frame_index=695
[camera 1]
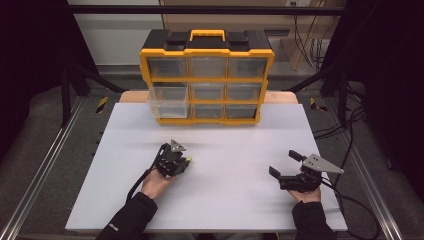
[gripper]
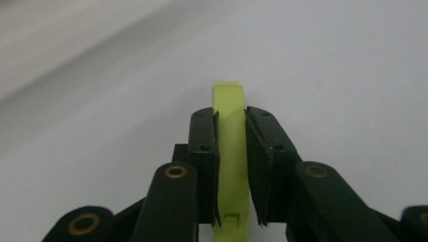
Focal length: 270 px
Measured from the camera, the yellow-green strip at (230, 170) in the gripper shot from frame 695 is 9cm away.
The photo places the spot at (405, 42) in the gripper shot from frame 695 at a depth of 15cm.
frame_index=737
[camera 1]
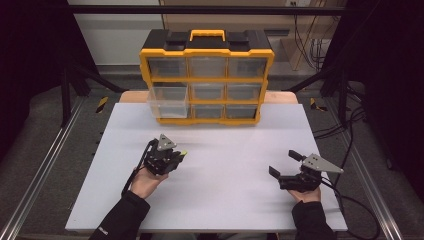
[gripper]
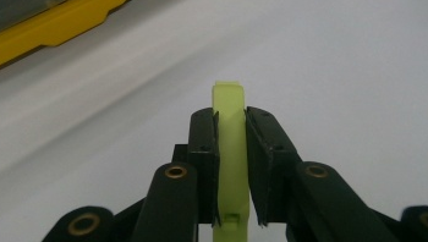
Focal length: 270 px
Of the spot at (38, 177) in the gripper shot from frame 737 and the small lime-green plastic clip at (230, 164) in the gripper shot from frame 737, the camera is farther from the spot at (38, 177) in the gripper shot from frame 737.
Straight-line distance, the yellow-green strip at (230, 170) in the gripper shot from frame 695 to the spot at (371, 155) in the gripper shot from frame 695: 8cm.
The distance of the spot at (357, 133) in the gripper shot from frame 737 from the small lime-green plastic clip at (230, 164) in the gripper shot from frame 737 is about 15cm.
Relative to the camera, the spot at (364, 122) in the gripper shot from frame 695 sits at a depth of 14cm.
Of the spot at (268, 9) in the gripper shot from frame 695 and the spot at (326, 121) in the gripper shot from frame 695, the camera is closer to the spot at (326, 121) in the gripper shot from frame 695.
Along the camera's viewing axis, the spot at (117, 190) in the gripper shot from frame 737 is 18cm out.
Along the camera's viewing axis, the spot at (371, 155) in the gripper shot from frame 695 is 13cm out.
